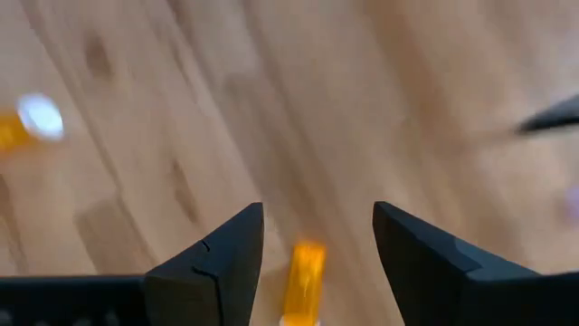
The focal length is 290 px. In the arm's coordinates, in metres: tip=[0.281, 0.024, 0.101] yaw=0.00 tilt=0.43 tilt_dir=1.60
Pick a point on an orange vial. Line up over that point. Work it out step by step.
Orange vial: pixel (308, 261)
Spot straight below the gripper: (312, 199)
Error right in the picture: about -0.003 m
Error up in the picture: about -0.044 m
Picture right, in the arm's axes = (cos(yaw), sin(yaw)) = (cos(0.00), sin(0.00)) = (1.000, 0.000)
Picture up, in the arm's axes = (-sin(yaw), cos(yaw)) = (0.000, 1.000)
Move = error right * picture right + error up * picture up = -0.003 * (1.000, 0.000) + (-0.044) * (0.000, 1.000) = (-0.003, -0.044) m
Target = tip + move = (0.281, 0.024) + (-0.003, -0.044) = (0.278, -0.020) m
Length of the move = sqrt((-0.003)^2 + (-0.044)^2) = 0.044 m
Lined up already (within 0.02 m)? 0.044 >= 0.02, so no
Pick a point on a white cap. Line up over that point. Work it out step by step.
White cap: pixel (39, 113)
Spot straight below the gripper: (312, 199)
Error right in the picture: about -0.194 m
Error up in the picture: about 0.060 m
Picture right, in the arm's axes = (cos(yaw), sin(yaw)) = (cos(0.00), sin(0.00)) = (1.000, 0.000)
Picture up, in the arm's axes = (-sin(yaw), cos(yaw)) = (0.000, 1.000)
Move = error right * picture right + error up * picture up = -0.194 * (1.000, 0.000) + 0.060 * (0.000, 1.000) = (-0.194, 0.060) m
Target = tip + move = (0.281, 0.024) + (-0.194, 0.060) = (0.087, 0.084) m
Length of the move = sqrt((-0.194)^2 + 0.060^2) = 0.203 m
Lined up already (within 0.02 m)? 0.203 >= 0.02, so no
